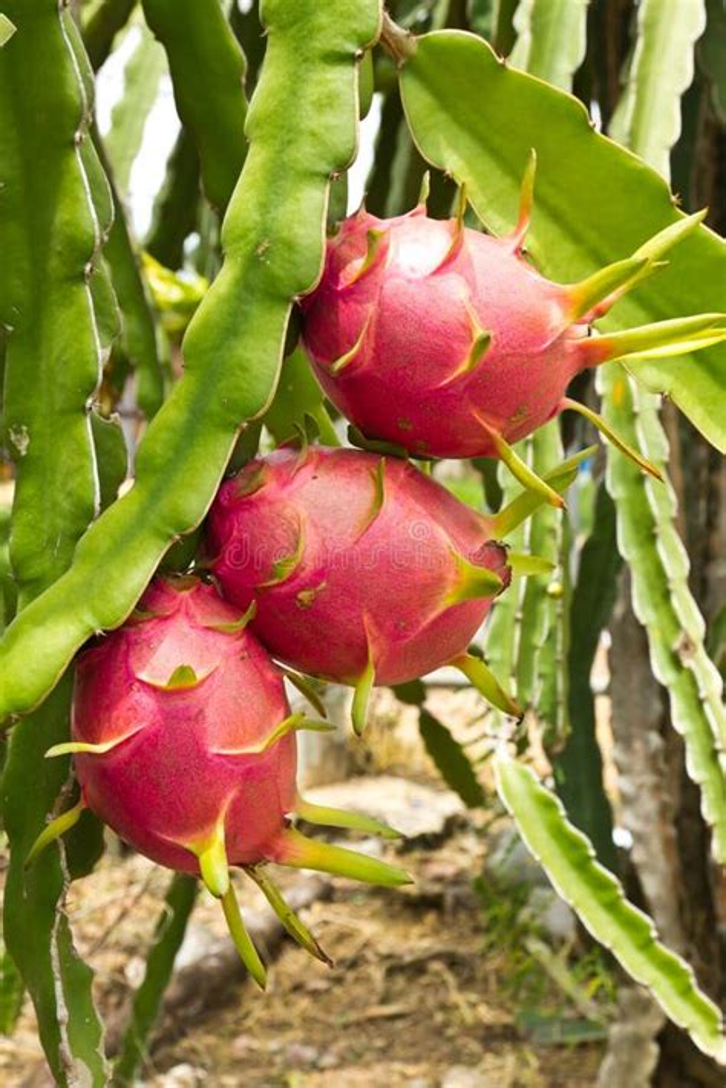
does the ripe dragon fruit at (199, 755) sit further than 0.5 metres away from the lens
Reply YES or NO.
YES
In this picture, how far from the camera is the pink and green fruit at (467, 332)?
76 centimetres
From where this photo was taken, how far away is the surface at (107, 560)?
76 centimetres
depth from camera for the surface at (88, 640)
77 centimetres
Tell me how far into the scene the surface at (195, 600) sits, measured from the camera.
77 centimetres
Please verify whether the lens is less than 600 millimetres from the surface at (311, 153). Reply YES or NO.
NO
